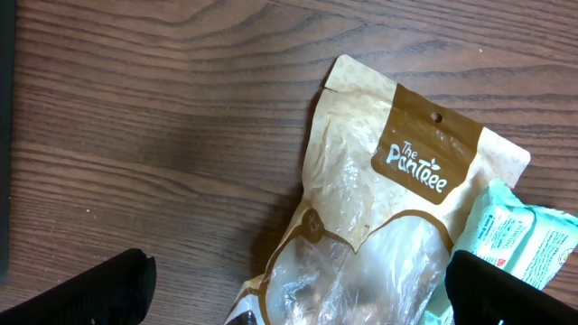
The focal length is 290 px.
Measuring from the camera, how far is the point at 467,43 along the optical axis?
194mm

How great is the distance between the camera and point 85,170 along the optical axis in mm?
211

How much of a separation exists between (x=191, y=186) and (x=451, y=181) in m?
0.179

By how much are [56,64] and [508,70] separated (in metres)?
0.307

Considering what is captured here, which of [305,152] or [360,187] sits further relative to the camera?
[305,152]

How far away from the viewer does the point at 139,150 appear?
0.208 metres

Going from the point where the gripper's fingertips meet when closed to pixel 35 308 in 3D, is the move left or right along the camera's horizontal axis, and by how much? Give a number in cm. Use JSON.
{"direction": "left", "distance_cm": 5.0}

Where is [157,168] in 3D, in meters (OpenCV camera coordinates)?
(-0.096, 0.004, 0.210)

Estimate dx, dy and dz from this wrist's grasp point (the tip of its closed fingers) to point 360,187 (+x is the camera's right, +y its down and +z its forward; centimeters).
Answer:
(4.3, -1.9, 8.2)

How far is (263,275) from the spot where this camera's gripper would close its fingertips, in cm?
11.3

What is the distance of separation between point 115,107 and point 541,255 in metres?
0.298

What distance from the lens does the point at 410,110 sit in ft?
0.615

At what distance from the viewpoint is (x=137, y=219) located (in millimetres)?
218

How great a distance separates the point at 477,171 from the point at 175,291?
0.238 m

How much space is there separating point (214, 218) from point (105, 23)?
15.1 cm

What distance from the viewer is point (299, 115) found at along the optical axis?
20.3cm

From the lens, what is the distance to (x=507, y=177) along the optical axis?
0.676 feet

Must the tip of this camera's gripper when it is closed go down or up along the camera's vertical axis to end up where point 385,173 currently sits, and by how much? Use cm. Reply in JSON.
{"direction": "up", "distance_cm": 2.7}

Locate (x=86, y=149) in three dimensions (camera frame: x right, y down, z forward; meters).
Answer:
(-0.146, -0.010, 0.208)

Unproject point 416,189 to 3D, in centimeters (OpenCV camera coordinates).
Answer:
(8.1, 1.6, 18.8)

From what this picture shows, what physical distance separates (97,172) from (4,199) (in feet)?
0.235

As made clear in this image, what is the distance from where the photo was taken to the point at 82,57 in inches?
7.74

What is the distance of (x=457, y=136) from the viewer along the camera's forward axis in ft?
0.632

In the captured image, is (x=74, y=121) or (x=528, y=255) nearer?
(x=528, y=255)
